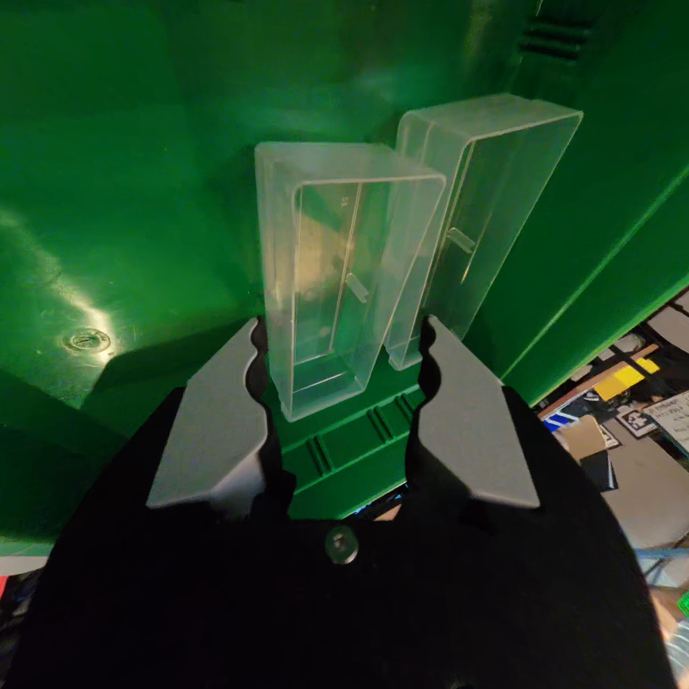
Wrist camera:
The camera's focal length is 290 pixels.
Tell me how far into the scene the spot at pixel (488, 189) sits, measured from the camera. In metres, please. Roughly 0.144 metres.
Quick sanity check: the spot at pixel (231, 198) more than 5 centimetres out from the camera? Yep.
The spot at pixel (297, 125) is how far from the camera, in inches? Roughly 4.0 inches.
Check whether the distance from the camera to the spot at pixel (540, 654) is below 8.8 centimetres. Yep.
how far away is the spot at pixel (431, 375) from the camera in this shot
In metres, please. Roughly 0.101 metres.
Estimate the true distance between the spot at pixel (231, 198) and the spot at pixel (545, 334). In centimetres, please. Roughly 17.3 centimetres.
